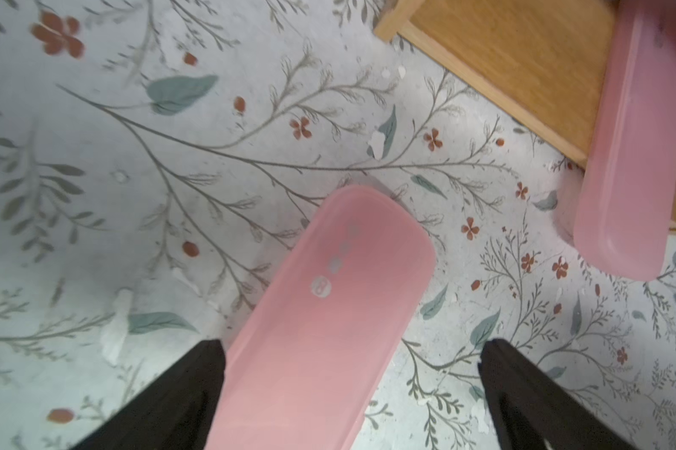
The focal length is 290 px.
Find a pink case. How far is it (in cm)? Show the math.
Pixel: (313, 348)
Edge pixels: (257, 304), (387, 365)
Span in the image = sqrt((387 - 257)**2 + (365 - 304)**2) = 144 px
Physical span ~ 8.0 cm
Distance from the camera = focal length * physical span / span in the image = 290 * 8.0 / 144 = 16.1 cm
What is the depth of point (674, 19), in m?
0.223
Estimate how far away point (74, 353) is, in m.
0.119
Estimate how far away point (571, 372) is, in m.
0.216
